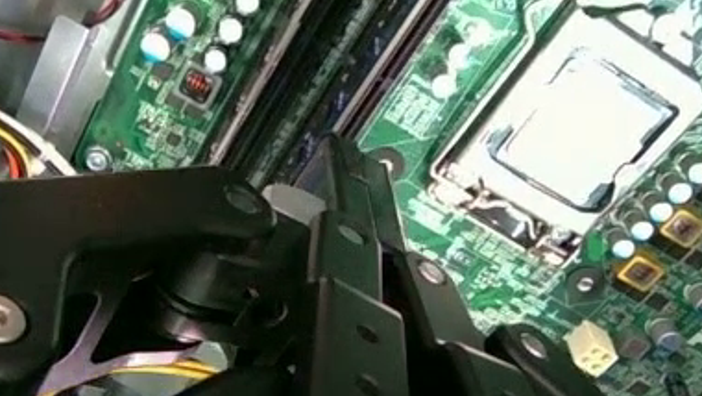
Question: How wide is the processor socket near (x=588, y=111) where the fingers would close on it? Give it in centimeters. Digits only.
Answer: 5.9

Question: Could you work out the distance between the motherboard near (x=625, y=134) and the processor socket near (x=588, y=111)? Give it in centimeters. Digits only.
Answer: 1.3

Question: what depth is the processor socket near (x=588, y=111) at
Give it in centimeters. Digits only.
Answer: 19.6

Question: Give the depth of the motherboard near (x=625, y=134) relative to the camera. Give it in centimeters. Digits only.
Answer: 19.8

